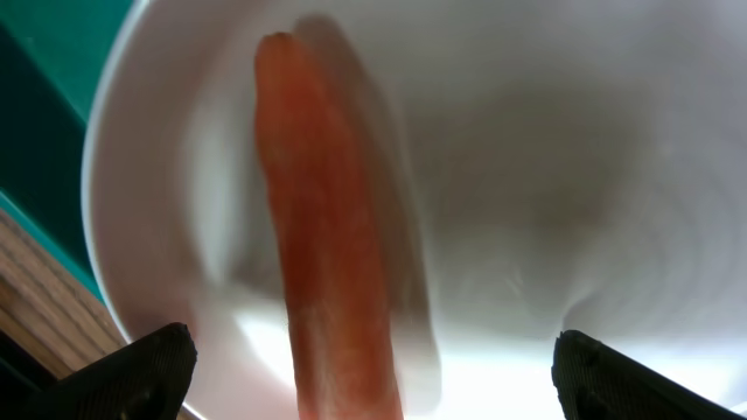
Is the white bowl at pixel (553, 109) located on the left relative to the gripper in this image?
nope
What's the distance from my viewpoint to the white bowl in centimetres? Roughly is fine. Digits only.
7
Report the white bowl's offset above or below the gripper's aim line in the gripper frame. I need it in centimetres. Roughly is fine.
6 up
